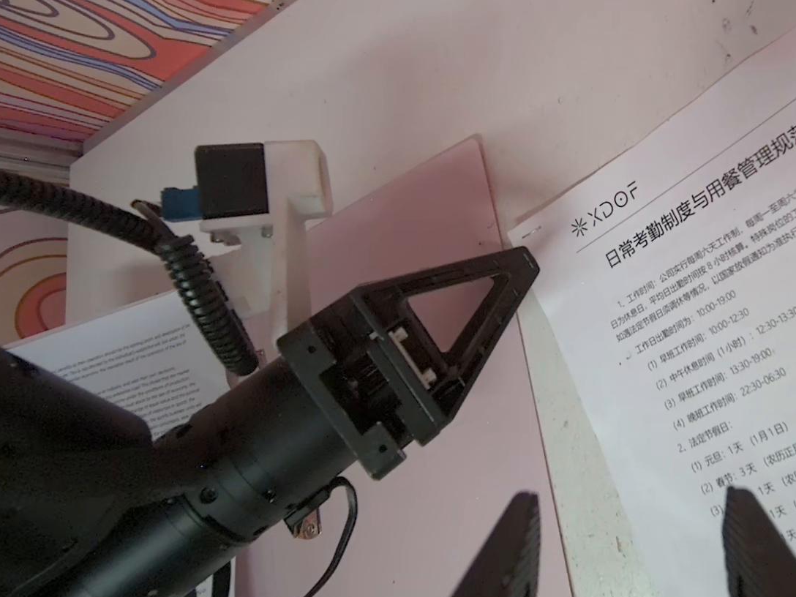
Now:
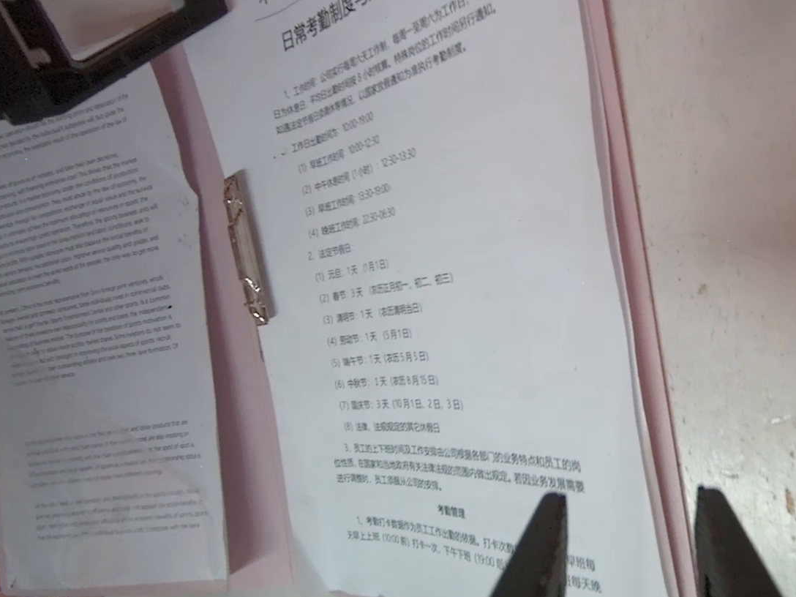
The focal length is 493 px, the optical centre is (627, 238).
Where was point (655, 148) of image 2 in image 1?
[535, 346]
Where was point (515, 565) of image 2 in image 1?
on the gripper
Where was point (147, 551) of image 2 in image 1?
out of view
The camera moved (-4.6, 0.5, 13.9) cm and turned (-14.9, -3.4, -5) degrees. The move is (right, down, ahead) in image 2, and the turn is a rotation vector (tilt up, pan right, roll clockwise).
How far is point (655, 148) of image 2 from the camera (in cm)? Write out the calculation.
Match in image 1: (535, 346)
Lens distortion: small
With the camera's turn undone = (535, 346) rotated by (14.9, 3.4, 5) degrees = (563, 209)
Parallax in x = 563 - 655 = -92 px
Pixels from centre = 563 - 627 = -64 px
Depth = (focal length * move right - pixels from centre * move ahead) / parallax = (493 * (-4.6) - (-64) * 13.9) / (-92) = (-2267.8 - (-889.6)) / (-92) = -1378.2 / (-92) = 15.0 cm
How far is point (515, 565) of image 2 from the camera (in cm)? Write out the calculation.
Match in image 1: it moves with the camera, so can't triangulate
Depth: about 7.4 cm
